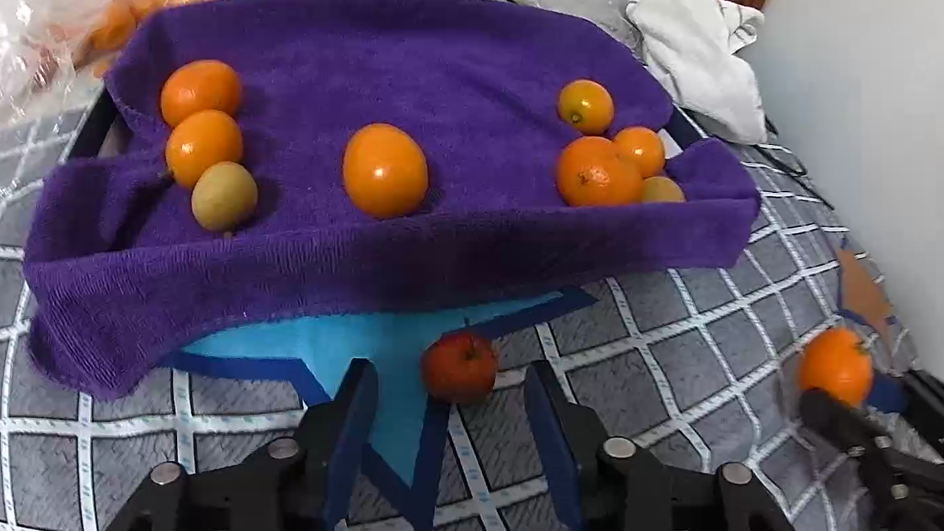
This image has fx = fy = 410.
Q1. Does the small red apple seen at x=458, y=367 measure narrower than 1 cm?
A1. No.

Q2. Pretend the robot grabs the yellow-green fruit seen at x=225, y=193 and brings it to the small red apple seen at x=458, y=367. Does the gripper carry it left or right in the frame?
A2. Right.

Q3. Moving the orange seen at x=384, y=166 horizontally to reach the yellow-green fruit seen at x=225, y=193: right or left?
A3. Left.

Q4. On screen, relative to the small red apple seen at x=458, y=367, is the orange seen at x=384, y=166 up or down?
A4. Up.

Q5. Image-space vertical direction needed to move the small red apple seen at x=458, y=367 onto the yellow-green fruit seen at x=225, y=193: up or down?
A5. Up.

